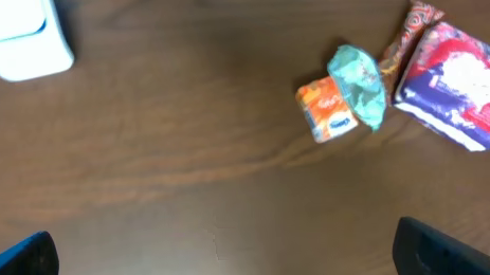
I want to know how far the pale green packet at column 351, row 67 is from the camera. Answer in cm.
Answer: 43.5
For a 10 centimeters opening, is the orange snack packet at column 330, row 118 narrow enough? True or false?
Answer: True
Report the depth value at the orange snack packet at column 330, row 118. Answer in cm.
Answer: 44.1
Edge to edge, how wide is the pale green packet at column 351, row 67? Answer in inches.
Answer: 2.0
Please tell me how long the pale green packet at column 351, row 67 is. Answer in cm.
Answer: 10.8
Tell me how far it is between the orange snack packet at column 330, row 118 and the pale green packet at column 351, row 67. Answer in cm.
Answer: 7.1
